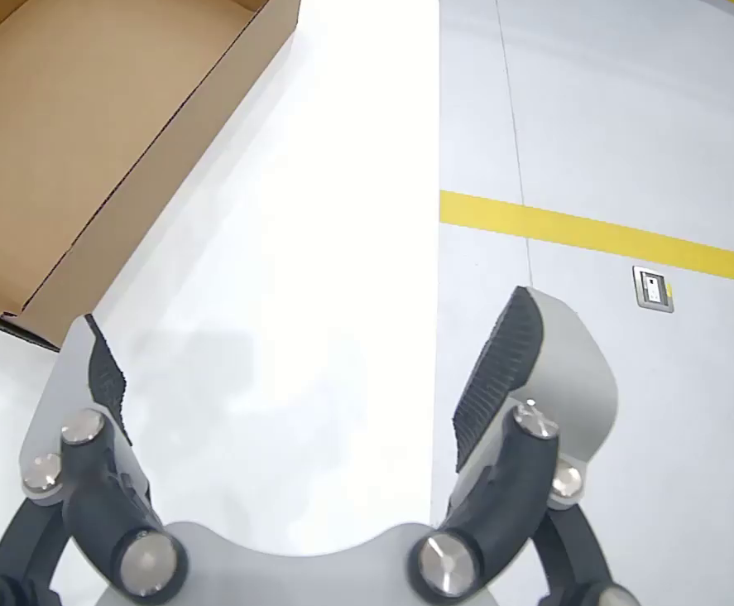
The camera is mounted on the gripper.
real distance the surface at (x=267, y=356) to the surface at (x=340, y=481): 79 mm
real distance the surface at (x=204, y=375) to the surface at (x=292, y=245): 94 mm
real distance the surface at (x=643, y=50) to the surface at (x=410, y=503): 1745 mm
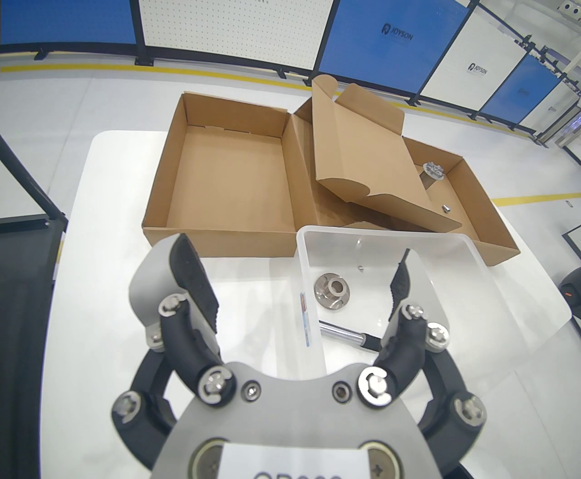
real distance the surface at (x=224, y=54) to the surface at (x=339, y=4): 967 mm
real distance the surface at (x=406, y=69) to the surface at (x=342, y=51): 746 mm
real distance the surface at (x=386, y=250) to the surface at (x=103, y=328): 397 mm
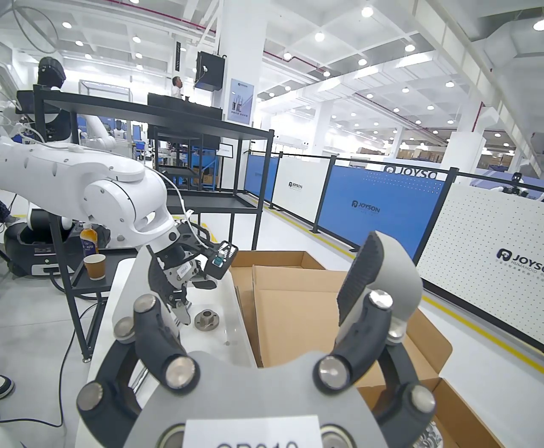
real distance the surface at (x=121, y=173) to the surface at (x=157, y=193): 58 mm
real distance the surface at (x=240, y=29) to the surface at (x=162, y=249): 2714 mm
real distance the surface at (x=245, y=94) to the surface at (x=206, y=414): 2716 mm
